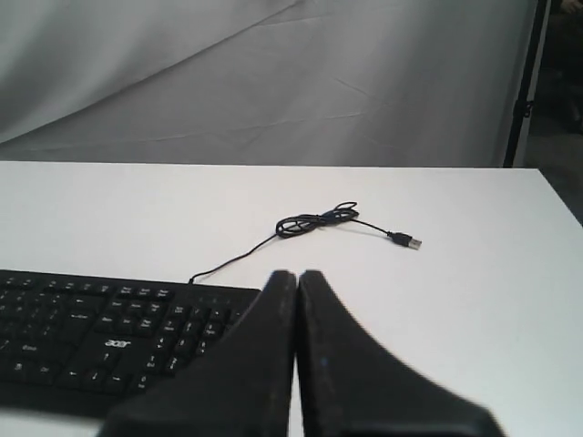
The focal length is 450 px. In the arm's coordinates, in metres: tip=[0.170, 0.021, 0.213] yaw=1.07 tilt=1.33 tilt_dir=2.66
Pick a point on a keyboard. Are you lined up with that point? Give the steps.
Keyboard: pixel (87, 343)
Spot straight below the gripper: below the image
Gap right in the image: about -0.187 m
Gap up in the image: about 0.178 m
Image right, in the arm's axes = (cos(yaw), sin(yaw)) = (cos(1.07), sin(1.07)) = (0.480, 0.877)
Image up, in the arm's axes = (-sin(yaw), cos(yaw)) = (-0.877, 0.480)
Move = gap right * image right + gap up * image up = -0.187 * (0.480, 0.877) + 0.178 * (-0.877, 0.480) = (-0.246, -0.079) m
Target = tip + move = (0.170, 0.021) + (-0.246, -0.079) = (-0.076, -0.058) m
Distance to move = sqrt((-0.246)^2 + (-0.079)^2) = 0.258 m
Lined up (within 0.02 m)? 0.258 >= 0.02, so no
